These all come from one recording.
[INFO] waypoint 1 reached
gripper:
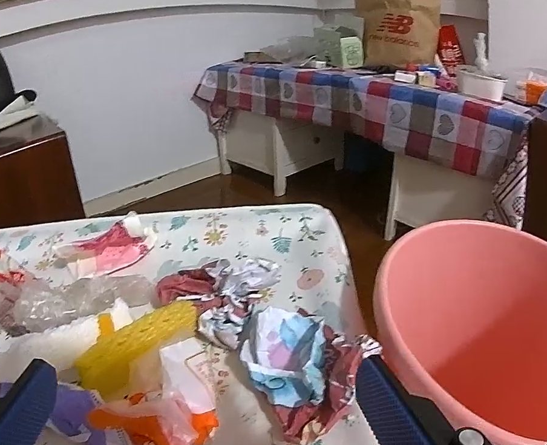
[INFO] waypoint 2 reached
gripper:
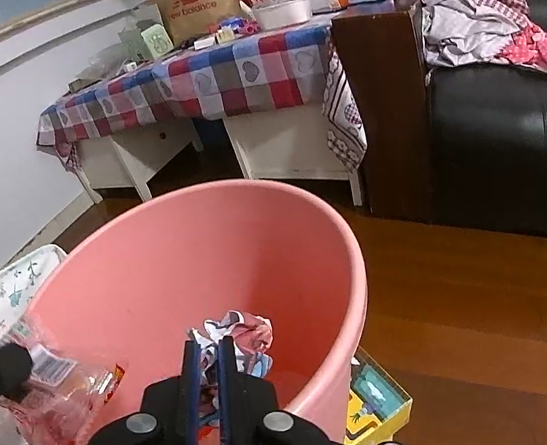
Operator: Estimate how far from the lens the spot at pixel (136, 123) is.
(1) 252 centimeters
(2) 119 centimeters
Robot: (2) 119 centimeters
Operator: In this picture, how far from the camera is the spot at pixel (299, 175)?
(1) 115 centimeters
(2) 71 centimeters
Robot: (1) 115 centimeters
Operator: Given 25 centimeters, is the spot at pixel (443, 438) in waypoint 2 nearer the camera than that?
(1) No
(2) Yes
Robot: (1) No
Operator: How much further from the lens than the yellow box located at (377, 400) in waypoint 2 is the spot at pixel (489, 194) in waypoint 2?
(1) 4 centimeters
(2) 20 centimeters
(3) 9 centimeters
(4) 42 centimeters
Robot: (4) 42 centimeters
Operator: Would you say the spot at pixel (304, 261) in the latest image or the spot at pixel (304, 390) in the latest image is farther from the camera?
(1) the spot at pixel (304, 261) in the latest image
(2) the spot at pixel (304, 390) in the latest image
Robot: (1) the spot at pixel (304, 261) in the latest image
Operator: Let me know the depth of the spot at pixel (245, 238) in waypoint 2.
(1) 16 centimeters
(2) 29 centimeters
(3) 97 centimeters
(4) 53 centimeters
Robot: (2) 29 centimeters
